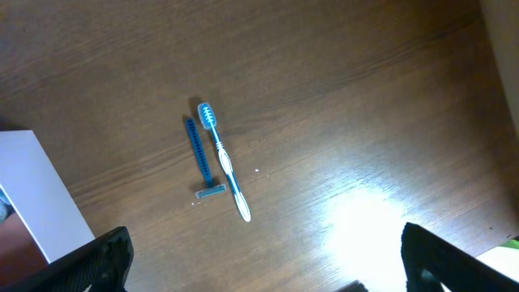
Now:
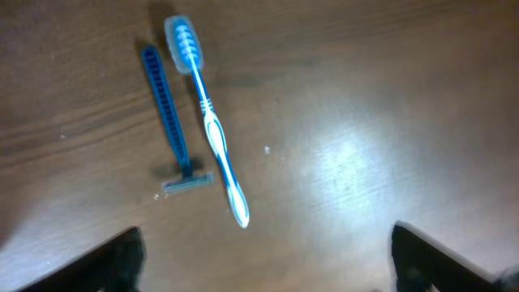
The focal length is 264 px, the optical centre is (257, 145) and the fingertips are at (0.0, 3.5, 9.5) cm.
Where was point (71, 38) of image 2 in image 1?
[153, 118]
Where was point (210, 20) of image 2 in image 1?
[219, 102]
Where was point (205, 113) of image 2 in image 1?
[219, 150]
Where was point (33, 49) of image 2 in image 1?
[135, 125]
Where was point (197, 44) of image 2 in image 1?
[213, 114]
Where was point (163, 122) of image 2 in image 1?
[196, 157]
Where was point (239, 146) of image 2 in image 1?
[239, 169]
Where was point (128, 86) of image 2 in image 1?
[178, 139]
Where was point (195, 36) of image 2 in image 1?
[212, 111]
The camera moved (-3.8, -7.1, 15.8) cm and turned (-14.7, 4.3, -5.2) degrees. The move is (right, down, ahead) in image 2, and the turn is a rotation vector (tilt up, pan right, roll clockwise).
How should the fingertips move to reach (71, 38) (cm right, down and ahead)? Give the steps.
In image 1: (153, 118)
Lens distortion: small
Corrected for the turn = (153, 118) rotated by (14.7, -4.3, 5.2) degrees = (128, 32)
Disparity in x = 128 − 71 = 57 px
Pixels from centre = 128 − 257 = -129 px
Depth = (focal length × move right − pixels from centre × move ahead) ÷ disparity = (264 × (-3.8) − (-129) × 15.8) ÷ 57 = (-1003.2 − (-2038.2)) ÷ 57 = 1035 ÷ 57 = 18.2 cm
Right of the camera ≈ -13.0 cm
Down from the camera ≈ -7.5 cm
Offset = (right, down, depth) − fingertips = (-13.0, -7.5, 18.2) − (0.0, 3.5, 9.5) = (-13.0, -11.0, 8.7) cm
Between the fingers? no
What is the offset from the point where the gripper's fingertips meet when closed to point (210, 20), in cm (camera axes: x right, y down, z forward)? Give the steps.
In image 1: (219, 102)
Lens distortion: small
Corrected for the turn = (219, 102) rotated by (14.7, -4.3, 5.2) degrees = (202, 22)
Disparity in x = 202 − 210 = -8 px, too small to triangulate
Estimated depth ≈ 19.3 cm
Right of the camera = (x − centre x) × depth ÷ focal length = (210 − 257) × 19.3 ÷ 264 = -3.4 cm
Down from the camera = (y − centre y) × depth ÷ focal length = (20 − 145) × 19.3 ÷ 264 = -9.1 cm
Offset = (right, down, depth) − fingertips = (-3.4, -9.1, 19.3) − (0.0, 3.5, 9.5) = (-3.4, -12.6, 9.8) cm
Between the fingers? no
